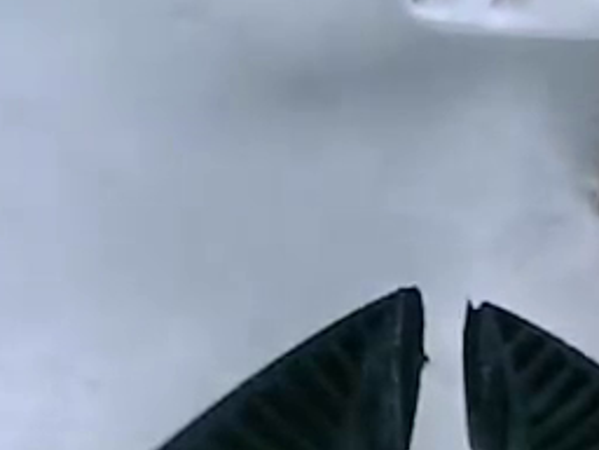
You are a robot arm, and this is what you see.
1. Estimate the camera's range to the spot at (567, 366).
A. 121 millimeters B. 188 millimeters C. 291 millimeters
A.
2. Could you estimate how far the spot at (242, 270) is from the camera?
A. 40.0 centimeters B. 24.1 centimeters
B.
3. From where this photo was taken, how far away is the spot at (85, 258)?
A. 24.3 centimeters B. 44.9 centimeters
A.
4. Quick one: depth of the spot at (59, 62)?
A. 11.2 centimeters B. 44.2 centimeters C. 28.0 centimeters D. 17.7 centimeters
C.
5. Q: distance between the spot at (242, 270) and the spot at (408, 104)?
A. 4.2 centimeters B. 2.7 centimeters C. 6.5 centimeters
C.
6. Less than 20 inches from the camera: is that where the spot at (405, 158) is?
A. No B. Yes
B.
